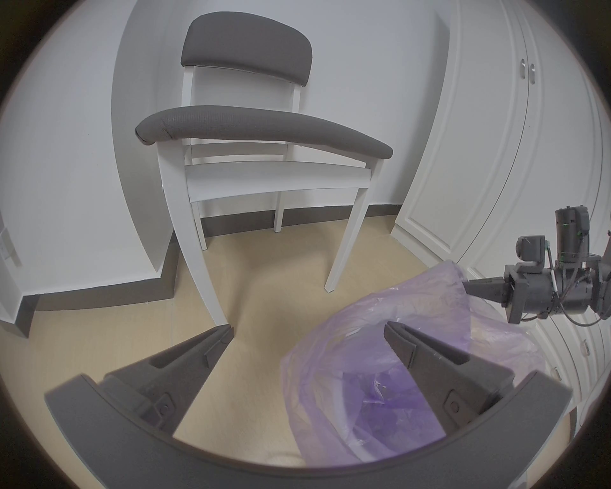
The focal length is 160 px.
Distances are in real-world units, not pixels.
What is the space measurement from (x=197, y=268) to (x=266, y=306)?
292mm

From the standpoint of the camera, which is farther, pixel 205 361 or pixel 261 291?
pixel 261 291

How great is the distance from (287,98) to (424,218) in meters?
0.795

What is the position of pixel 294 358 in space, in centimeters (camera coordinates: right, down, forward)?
(-2.5, 27.2, 34.9)

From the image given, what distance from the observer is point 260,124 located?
12.4 cm

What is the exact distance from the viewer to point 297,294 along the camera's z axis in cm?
50.3

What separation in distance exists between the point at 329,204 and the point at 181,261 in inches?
28.48

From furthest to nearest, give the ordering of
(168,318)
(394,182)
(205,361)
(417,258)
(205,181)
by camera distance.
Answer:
(394,182)
(417,258)
(168,318)
(205,181)
(205,361)

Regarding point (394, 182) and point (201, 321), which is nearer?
point (201, 321)

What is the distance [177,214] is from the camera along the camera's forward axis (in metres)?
0.148

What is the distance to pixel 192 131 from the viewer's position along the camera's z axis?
0.323ft

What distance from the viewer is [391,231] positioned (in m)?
0.909

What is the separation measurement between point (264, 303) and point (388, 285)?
0.463 metres

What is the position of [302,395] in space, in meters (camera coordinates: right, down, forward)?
(-0.004, 0.322, 0.278)

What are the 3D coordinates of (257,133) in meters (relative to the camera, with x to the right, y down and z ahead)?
(-0.043, -0.101, 0.128)

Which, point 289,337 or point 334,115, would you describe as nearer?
point 289,337

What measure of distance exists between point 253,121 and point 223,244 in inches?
22.91

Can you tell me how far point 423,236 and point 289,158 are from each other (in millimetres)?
726

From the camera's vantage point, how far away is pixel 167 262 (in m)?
0.409

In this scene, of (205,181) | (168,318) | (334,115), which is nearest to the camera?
(205,181)

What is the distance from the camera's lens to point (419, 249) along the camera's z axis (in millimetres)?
758

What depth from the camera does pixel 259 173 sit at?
18.0 cm

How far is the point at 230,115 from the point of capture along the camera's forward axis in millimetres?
107
